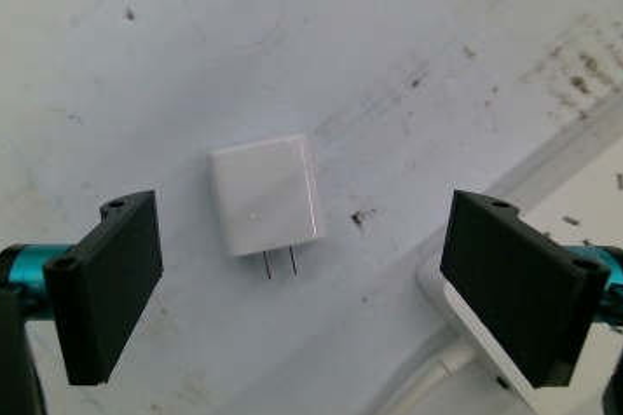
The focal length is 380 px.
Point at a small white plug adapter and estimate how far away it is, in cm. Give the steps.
Position in the image: (269, 196)
Edge pixels: (256, 143), (277, 248)
Apparent size = √((277 − 256)² + (248 − 143)²) = 107 px
Real size ≈ 4.9 cm
Distance from the camera = focal length × real size ÷ apparent size = 380 × 4.9 ÷ 107 = 17.4 cm
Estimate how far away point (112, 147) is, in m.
0.191
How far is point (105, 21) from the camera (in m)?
0.189
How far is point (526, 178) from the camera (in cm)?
19.5
